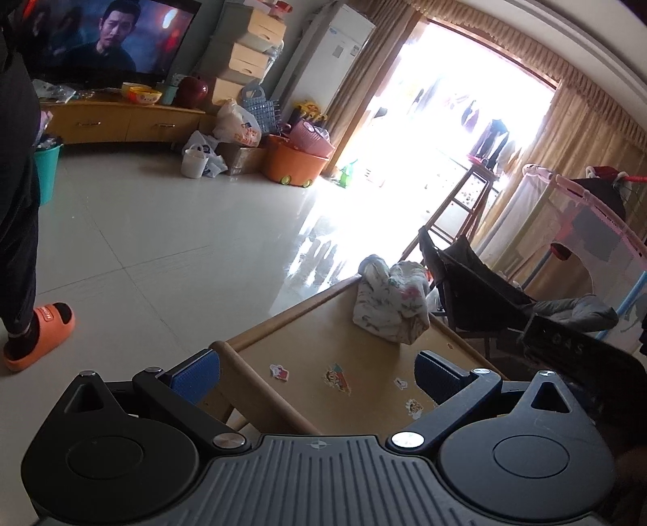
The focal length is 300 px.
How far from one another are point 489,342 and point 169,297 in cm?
142.4

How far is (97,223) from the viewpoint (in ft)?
3.06

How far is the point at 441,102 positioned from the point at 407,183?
1.09 meters

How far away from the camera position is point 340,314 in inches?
16.70

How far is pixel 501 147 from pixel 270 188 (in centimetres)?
257.9

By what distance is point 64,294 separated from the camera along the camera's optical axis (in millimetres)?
641

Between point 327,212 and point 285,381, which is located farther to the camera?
point 327,212

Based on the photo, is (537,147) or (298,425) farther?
(537,147)

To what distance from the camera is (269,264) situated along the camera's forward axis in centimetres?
129.0

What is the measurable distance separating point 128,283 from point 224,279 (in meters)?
0.36

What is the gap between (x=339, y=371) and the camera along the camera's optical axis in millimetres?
331

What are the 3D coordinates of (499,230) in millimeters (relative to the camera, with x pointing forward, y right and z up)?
(1816, 1236, 344)

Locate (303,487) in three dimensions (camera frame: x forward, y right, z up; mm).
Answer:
(49, -4, -41)

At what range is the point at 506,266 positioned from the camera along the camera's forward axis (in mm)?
1384

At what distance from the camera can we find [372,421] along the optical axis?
0.955 feet

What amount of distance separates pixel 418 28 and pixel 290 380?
3514mm

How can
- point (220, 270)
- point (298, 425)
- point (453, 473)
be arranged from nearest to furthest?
point (453, 473) < point (298, 425) < point (220, 270)

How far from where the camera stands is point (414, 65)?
2651mm

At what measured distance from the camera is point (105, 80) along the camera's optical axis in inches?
48.05

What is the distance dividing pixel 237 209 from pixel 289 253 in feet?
1.36

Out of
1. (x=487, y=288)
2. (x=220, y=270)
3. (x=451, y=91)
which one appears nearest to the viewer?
(x=487, y=288)

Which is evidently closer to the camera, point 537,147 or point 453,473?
point 453,473

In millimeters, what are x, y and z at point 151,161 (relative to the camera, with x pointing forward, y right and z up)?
(1597, -1085, 754)
